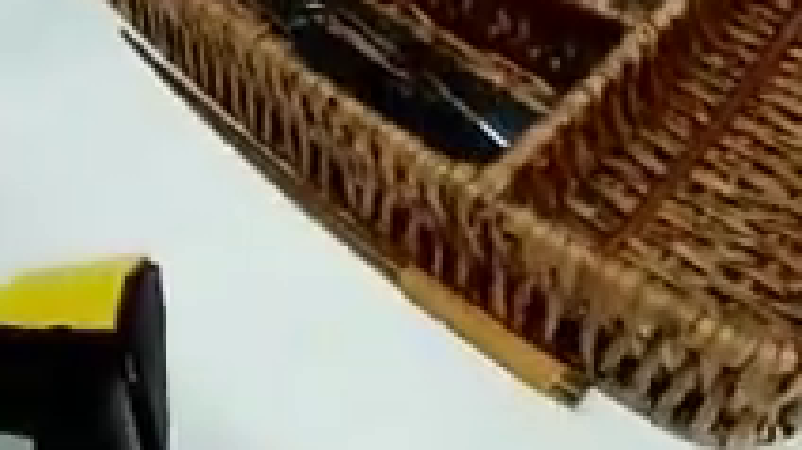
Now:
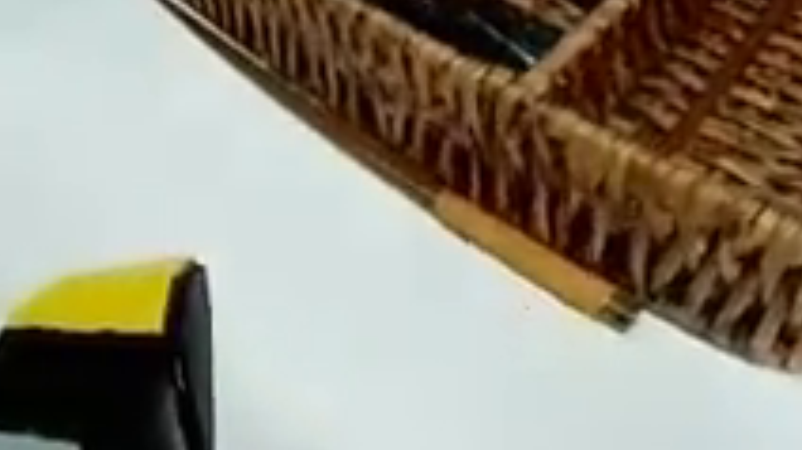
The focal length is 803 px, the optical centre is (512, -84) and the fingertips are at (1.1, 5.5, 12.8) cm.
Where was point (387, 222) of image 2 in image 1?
[354, 290]
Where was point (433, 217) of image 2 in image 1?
[397, 288]
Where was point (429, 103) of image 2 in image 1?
[396, 185]
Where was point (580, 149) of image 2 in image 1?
[535, 246]
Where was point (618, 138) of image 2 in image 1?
[572, 235]
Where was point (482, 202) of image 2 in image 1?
[444, 278]
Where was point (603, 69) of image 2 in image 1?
[565, 158]
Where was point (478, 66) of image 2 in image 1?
[442, 161]
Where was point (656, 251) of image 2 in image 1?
[604, 338]
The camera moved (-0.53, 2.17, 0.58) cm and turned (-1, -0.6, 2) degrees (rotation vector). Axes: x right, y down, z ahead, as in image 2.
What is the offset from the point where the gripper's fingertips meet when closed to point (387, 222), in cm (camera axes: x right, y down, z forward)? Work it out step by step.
Same point in image 1: (354, 290)
Lens distortion: too large to triangulate
Depth ≈ 20.7 cm
Right of the camera ≈ -3.4 cm
Down from the camera ≈ 8.4 cm
Offset = (right, down, depth) − fingertips = (-3.4, 8.4, 20.7) − (1.1, 5.5, 12.8) = (-4.5, 2.9, 7.9) cm
Would closing now pinch that exact spot? no
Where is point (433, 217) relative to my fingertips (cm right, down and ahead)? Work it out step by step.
Same point in image 1: (397, 288)
Lens distortion: too large to triangulate
Depth ≈ 20.8 cm
Right of the camera ≈ -2.2 cm
Down from the camera ≈ 8.2 cm
Offset = (right, down, depth) − fingertips = (-2.2, 8.2, 20.8) − (1.1, 5.5, 12.8) = (-3.3, 2.7, 8.0) cm
Would closing now pinch that exact spot? no
